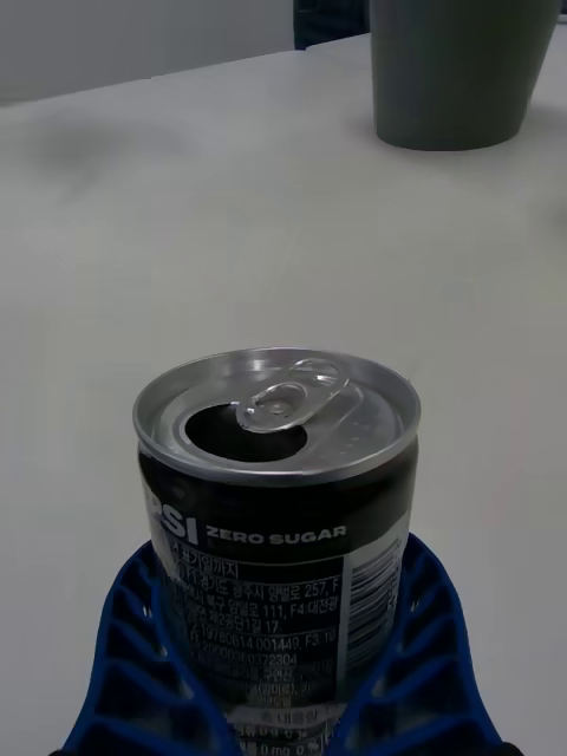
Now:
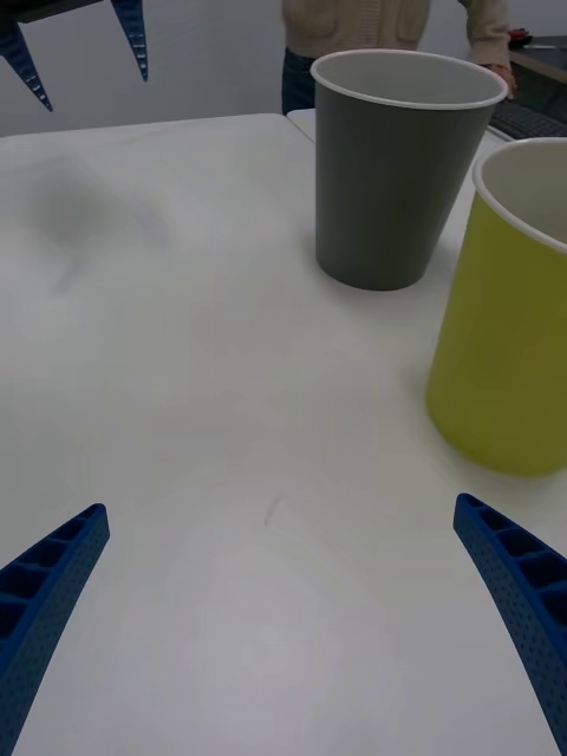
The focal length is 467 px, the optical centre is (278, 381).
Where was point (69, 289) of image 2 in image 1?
[78, 200]
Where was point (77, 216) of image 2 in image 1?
[84, 147]
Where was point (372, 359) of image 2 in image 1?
[490, 205]
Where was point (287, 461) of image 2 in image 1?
[412, 317]
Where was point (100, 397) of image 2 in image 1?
[128, 286]
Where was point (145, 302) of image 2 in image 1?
[175, 198]
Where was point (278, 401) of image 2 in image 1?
[375, 259]
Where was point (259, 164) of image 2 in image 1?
[284, 83]
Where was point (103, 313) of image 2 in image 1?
[123, 213]
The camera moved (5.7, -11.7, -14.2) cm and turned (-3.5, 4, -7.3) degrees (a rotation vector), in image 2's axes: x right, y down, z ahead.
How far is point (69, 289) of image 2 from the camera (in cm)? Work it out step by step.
Match in image 1: (78, 200)
Lens distortion: small
With the camera's turn undone = (78, 200) rotated by (3.5, -4, 7.3) degrees = (60, 132)
Parallax in y = 132 - 289 = -157 px
Pixels from centre = 132 - 381 = -249 px
Depth = (focal length * move down - pixels from centre * move ahead) / parallax = (467 * (-11.7) - (-249) * (-14.2)) / (-157) = (-5463.9 - 3535.8) / (-157) = -8999.7 / (-157) = 57.3 cm
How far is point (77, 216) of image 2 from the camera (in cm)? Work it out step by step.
Match in image 1: (84, 147)
Lens distortion: small
With the camera's turn undone = (84, 147) rotated by (3.5, -4, 7.3) degrees = (73, 75)
Parallax in y = 75 - 216 = -141 px
Pixels from centre = 75 - 381 = -306 px
Depth = (focal length * move down - pixels from centre * move ahead) / parallax = (467 * (-11.7) - (-306) * (-14.2)) / (-141) = (-5463.9 - 4345.2) / (-141) = -9809.1 / (-141) = 69.6 cm
